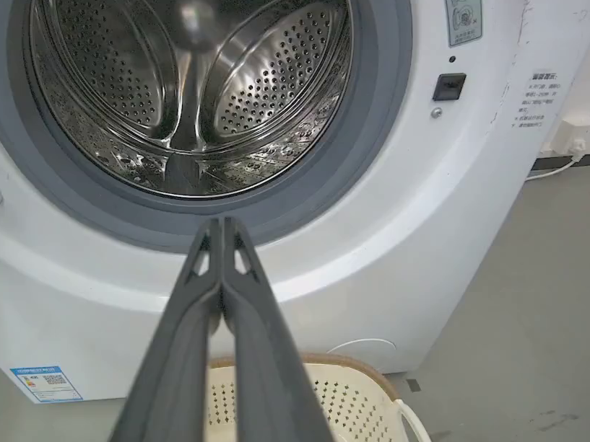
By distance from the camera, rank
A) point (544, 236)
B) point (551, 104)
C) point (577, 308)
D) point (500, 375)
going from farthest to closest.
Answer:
1. point (544, 236)
2. point (577, 308)
3. point (500, 375)
4. point (551, 104)

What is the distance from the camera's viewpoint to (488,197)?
14.73 inches

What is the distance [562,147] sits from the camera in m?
1.068

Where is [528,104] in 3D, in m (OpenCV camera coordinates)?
(0.187, -0.095, 0.314)

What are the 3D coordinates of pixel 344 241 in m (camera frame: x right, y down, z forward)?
(0.052, 0.023, 0.404)

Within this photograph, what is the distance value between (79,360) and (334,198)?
15.37 inches

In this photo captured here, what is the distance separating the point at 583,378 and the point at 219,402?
1.973ft

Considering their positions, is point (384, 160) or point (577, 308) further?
point (577, 308)

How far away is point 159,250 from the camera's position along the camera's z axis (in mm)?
362

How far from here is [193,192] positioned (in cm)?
42.1

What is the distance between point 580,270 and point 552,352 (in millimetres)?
252

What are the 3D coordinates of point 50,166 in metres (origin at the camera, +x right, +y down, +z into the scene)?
(-0.215, -0.048, 0.277)

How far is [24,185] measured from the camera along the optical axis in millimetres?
280

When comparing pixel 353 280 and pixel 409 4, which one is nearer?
pixel 409 4

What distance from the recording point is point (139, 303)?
388 mm

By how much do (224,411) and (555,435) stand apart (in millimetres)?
491

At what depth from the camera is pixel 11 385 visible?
53.0 centimetres

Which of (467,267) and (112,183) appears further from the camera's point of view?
(467,267)

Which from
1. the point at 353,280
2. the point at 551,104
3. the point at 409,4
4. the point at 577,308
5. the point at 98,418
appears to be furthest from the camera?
the point at 577,308

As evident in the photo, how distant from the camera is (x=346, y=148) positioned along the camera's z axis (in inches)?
13.35

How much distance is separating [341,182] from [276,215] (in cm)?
7.3

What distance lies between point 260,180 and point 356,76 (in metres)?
0.162

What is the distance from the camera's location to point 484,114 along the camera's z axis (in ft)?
1.053
